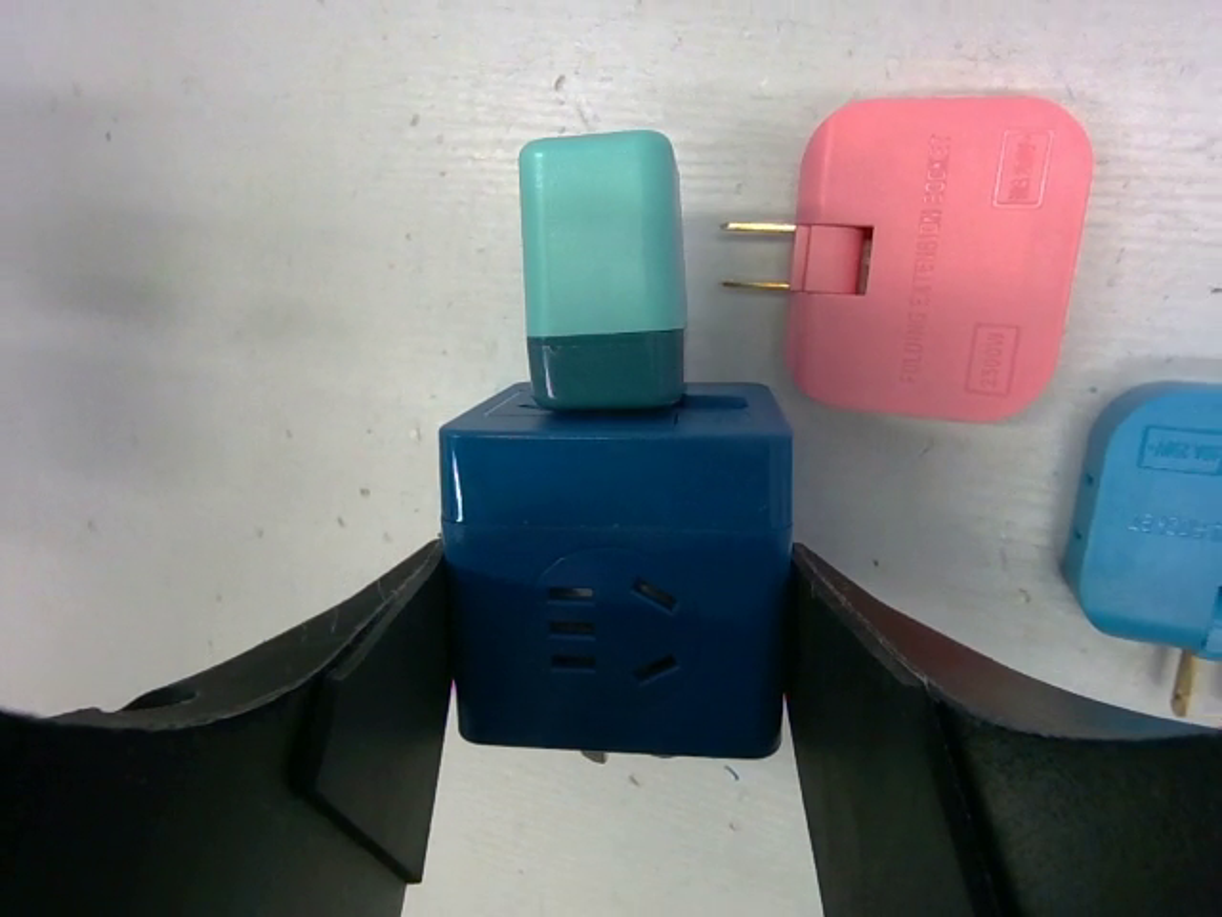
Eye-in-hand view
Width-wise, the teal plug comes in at 2.6 centimetres.
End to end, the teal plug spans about 4.3 centimetres.
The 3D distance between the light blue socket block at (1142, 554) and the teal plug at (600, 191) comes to 13.2 centimetres.
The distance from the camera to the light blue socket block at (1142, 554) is 15.4 centimetres.
